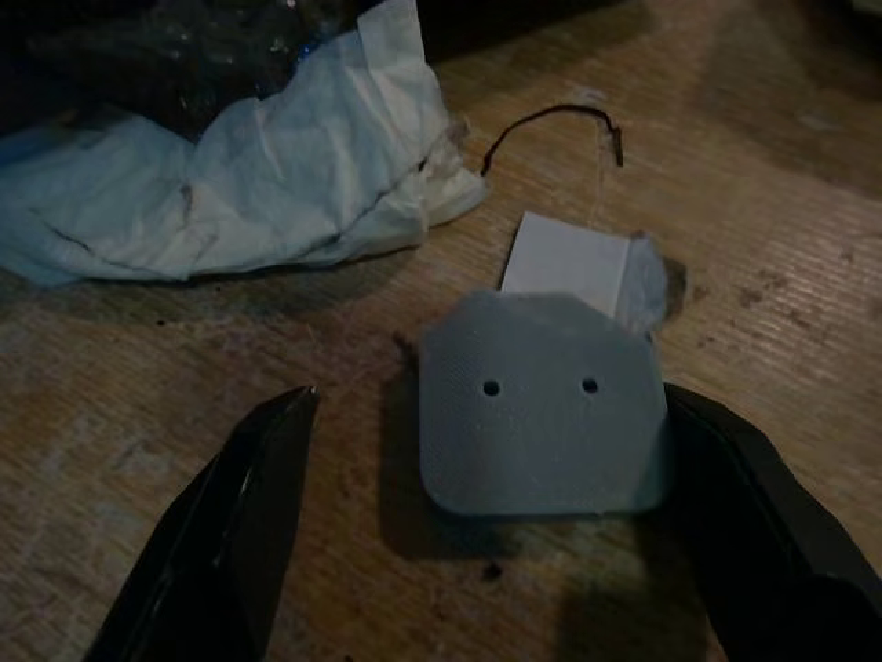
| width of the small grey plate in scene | 4.2 centimetres |
